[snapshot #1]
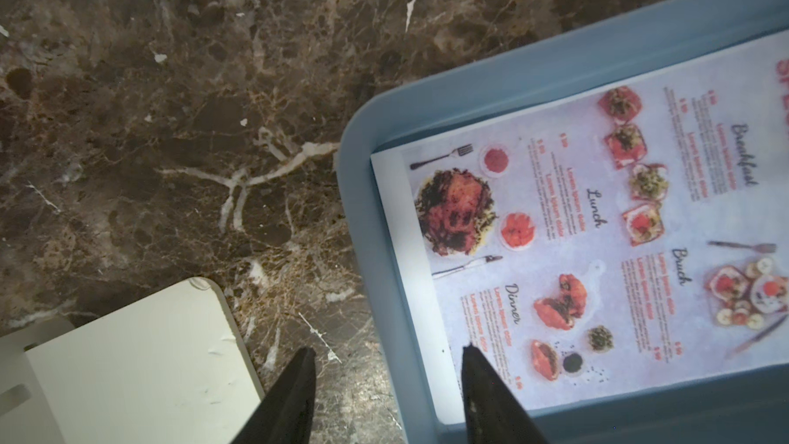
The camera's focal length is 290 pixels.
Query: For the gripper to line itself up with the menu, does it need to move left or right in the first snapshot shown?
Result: right
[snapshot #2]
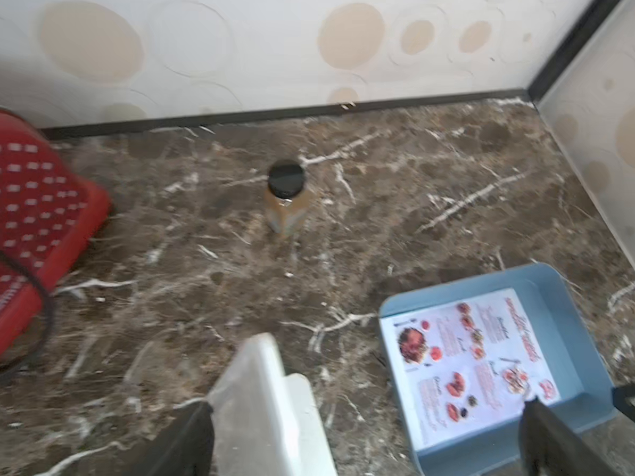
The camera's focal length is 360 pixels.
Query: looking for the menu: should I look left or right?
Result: right
